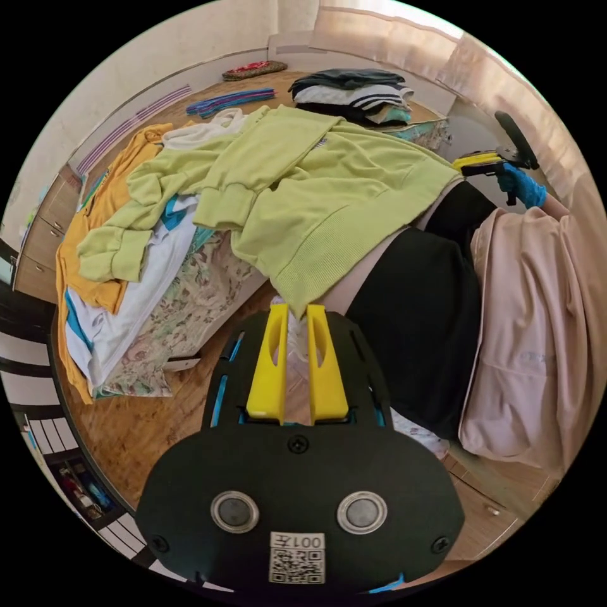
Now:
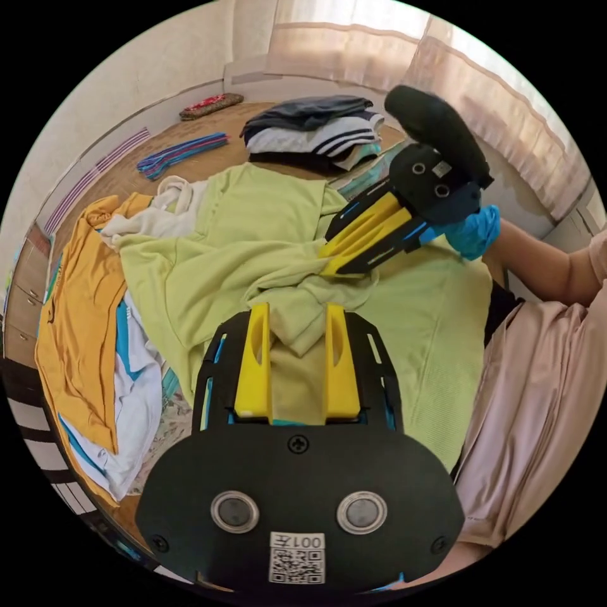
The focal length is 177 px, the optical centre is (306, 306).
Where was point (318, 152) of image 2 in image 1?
[354, 105]
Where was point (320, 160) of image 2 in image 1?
[356, 112]
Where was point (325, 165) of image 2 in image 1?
[359, 117]
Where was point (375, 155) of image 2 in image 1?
[405, 123]
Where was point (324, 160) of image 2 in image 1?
[358, 112]
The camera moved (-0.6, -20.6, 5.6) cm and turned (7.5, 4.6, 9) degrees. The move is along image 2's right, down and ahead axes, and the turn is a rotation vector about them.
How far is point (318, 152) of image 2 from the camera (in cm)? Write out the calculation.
Match in image 1: (354, 105)
Lens distortion: too large to triangulate
Depth by eye ≈ 36.2 cm
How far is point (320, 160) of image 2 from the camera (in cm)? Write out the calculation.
Match in image 1: (356, 112)
Lens distortion: too large to triangulate
Depth by eye ≈ 39.2 cm
